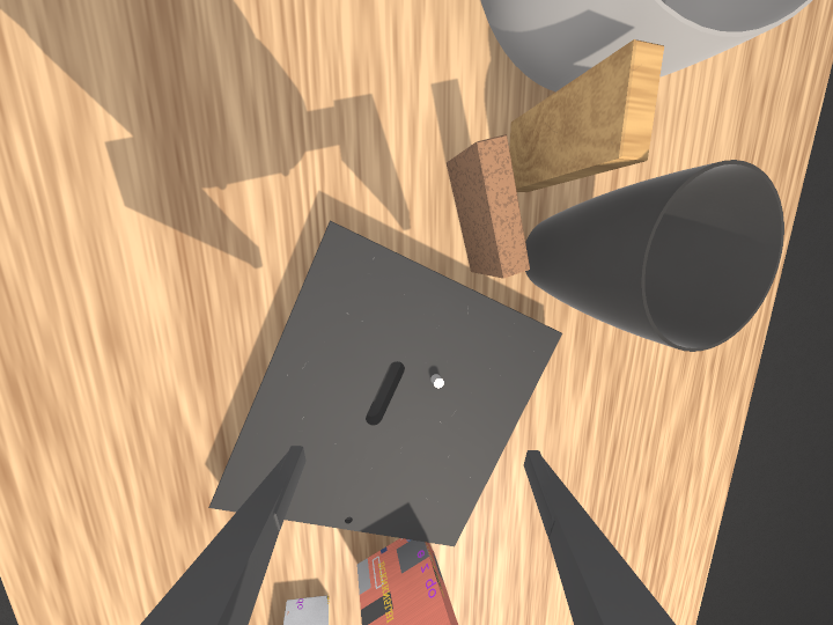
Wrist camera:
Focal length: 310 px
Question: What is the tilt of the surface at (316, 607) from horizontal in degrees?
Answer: 90

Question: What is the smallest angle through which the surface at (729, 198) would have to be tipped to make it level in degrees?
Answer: 87

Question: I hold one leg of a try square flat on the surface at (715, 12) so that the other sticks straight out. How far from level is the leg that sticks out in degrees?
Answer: 10

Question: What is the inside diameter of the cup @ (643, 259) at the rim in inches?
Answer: 3.1

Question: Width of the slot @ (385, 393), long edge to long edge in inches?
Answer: 0.4

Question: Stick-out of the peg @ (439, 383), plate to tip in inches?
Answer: 0.3

